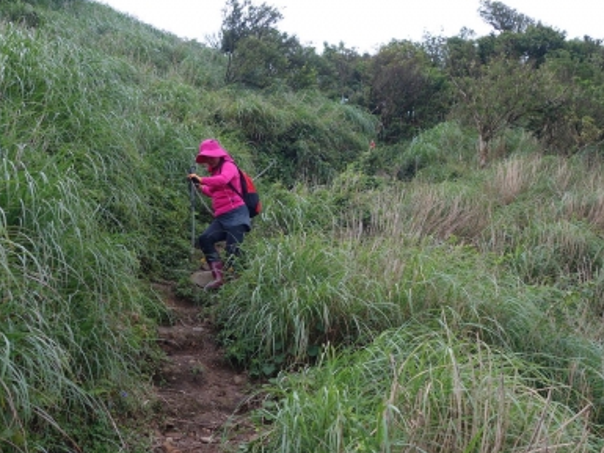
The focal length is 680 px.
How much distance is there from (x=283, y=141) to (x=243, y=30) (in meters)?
4.82

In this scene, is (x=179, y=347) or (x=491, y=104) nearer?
(x=179, y=347)

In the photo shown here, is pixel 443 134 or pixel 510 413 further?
pixel 443 134

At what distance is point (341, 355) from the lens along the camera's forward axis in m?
4.27

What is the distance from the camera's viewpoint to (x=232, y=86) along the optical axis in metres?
13.0

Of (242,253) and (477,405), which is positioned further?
(242,253)

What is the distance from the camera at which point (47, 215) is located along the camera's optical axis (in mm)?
3745

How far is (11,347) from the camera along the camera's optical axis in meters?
2.82

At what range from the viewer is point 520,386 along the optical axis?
11.0ft

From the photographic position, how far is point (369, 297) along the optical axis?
487cm

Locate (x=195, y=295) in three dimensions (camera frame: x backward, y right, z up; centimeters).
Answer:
(-589, -91, -59)

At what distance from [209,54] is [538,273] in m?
10.8

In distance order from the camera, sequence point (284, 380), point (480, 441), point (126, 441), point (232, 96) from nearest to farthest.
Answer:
point (480, 441) < point (126, 441) < point (284, 380) < point (232, 96)

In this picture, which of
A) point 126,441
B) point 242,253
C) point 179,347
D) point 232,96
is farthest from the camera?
point 232,96

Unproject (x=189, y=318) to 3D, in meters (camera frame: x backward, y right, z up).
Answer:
(-5.49, -0.90, -0.74)

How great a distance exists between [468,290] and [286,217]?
125 inches

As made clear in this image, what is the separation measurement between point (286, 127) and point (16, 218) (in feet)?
26.0

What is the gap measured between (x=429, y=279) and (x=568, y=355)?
110cm

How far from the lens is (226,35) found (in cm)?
1513

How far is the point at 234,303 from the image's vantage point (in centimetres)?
531

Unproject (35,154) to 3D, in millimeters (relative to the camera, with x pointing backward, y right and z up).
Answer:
(-4296, -1641, 444)

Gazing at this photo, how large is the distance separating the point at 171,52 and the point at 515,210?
27.3 feet

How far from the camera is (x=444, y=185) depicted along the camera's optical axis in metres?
9.42
